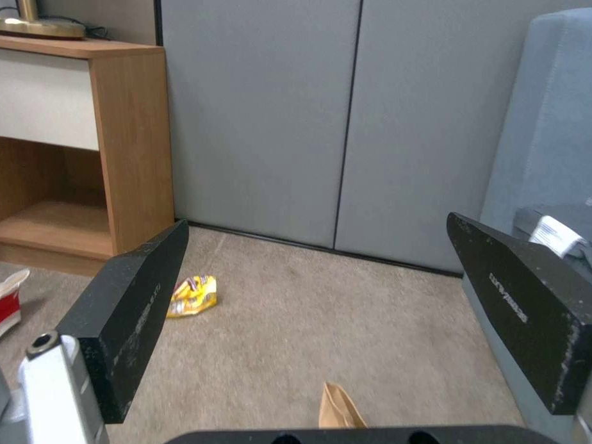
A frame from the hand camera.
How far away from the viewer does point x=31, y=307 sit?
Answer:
70cm
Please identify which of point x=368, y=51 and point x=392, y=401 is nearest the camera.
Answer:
point x=392, y=401
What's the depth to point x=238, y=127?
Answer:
94cm
